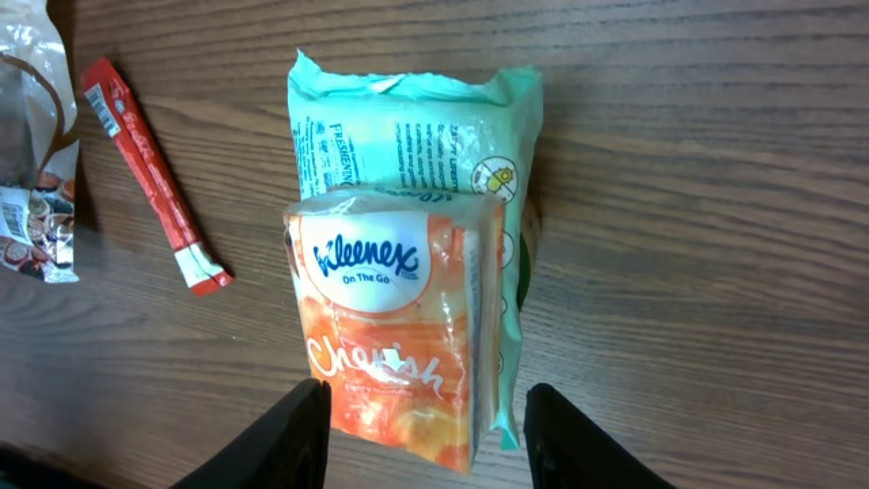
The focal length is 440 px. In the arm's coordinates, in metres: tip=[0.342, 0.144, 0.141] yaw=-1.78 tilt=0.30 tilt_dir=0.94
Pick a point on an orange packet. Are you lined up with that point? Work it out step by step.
Orange packet: at (394, 249)
Going straight down, the gripper lands at: (446, 367)
Gap right in the picture: about -0.012 m
Gap up in the picture: about 0.030 m
Picture right, in the arm's axes = (cos(yaw), sin(yaw)) = (cos(-1.78), sin(-1.78)) = (-0.208, -0.978)
Picture up, in the arm's axes = (-sin(yaw), cos(yaw)) = (0.978, -0.208)
Move = gap right * picture right + gap up * picture up = -0.012 * (-0.208, -0.978) + 0.030 * (0.978, -0.208) = (0.032, 0.005) m
Goal = tip + move = (0.342, 0.144) + (0.032, 0.005) = (0.374, 0.149) m
Distance to move = sqrt(0.032^2 + 0.005^2) = 0.032 m
Lined up (within 0.02 m)? 0.032 >= 0.02, so no
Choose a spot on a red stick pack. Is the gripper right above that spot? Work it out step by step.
Red stick pack: at (106, 90)
Going straight down, the gripper lands at: (446, 367)
Gap right in the picture: about -0.250 m
Gap up in the picture: about 0.070 m
Picture right, in the arm's axes = (cos(yaw), sin(yaw)) = (cos(-1.78), sin(-1.78)) = (-0.208, -0.978)
Picture up, in the arm's axes = (-sin(yaw), cos(yaw)) = (0.978, -0.208)
Move = gap right * picture right + gap up * picture up = -0.250 * (-0.208, -0.978) + 0.070 * (0.978, -0.208) = (0.120, 0.230) m
Goal = tip + move = (0.342, 0.144) + (0.120, 0.230) = (0.462, 0.374) m
Distance to move = sqrt(0.120^2 + 0.230^2) = 0.259 m
Lined up (within 0.02 m)? 0.259 >= 0.02, so no
